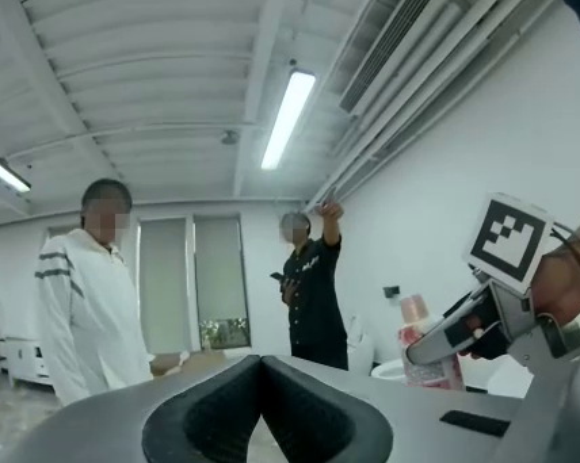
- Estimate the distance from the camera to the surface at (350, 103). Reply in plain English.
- About 1.82 metres.
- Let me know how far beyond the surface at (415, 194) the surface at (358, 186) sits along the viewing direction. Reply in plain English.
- The surface at (358, 186) is 0.82 metres farther back.
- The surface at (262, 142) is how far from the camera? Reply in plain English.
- Depth: 2.36 metres.
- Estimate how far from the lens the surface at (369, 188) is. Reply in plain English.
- It's 2.75 metres away.
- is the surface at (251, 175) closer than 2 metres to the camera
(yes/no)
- no
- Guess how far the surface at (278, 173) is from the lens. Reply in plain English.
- 2.99 metres or so.
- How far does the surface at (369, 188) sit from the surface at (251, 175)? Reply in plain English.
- ~1.63 metres
